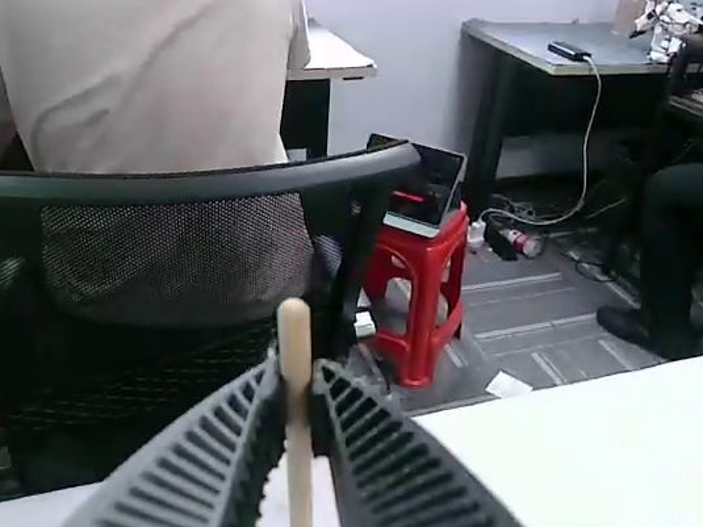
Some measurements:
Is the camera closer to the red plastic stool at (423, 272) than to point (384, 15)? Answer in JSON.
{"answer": true}
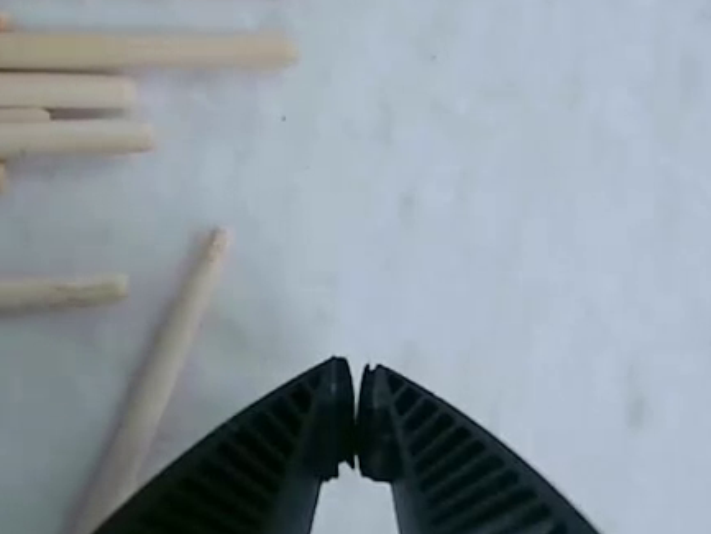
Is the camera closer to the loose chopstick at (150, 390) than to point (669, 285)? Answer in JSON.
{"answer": true}
